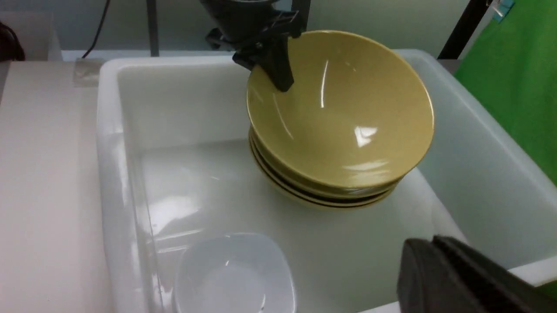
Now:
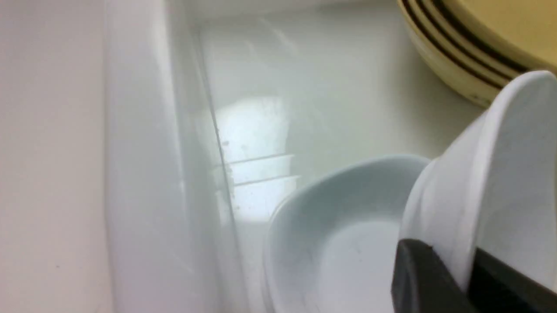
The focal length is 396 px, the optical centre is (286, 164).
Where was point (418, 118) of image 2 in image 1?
[271, 209]
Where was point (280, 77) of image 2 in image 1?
[190, 185]
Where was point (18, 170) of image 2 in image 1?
[19, 242]
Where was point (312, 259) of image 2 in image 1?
[198, 283]
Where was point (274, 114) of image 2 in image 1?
[185, 207]
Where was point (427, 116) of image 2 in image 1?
[276, 208]
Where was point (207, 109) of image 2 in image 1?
[143, 204]
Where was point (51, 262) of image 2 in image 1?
[41, 297]
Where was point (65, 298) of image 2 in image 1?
out of view
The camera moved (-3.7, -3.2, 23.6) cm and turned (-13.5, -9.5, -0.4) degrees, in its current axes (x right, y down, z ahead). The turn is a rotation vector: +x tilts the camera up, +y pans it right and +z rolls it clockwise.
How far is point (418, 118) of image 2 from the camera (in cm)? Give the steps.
Same point in image 1: (271, 209)
Lens distortion: small
Without the rotation = (271, 209) rotated by (13.5, 9.5, 0.4) degrees = (337, 115)
Parallax in x = 337 - 418 = -81 px
Pixels from centre = 337 - 286 = 51 px
Depth = (focal length * move right - pixels from centre * move ahead) / parallax = (396 * (-3.7) - 51 * 23.6) / (-81) = (-1465.2 - 1203.6) / (-81) = -2668.8 / (-81) = 32.9 cm
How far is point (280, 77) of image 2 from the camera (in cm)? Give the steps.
Same point in image 1: (190, 185)
Lens distortion: small
Without the rotation = (190, 185) rotated by (13.5, 9.5, 0.4) degrees = (257, 91)
Parallax in x = 257 - 280 = -23 px
Pixels from centre = 257 - 286 = -29 px
Depth = (focal length * move right - pixels from centre * move ahead) / parallax = (396 * (-3.7) - (-29) * 23.6) / (-23) = (-1465.2 - (-684.4)) / (-23) = -780.8 / (-23) = 33.9 cm
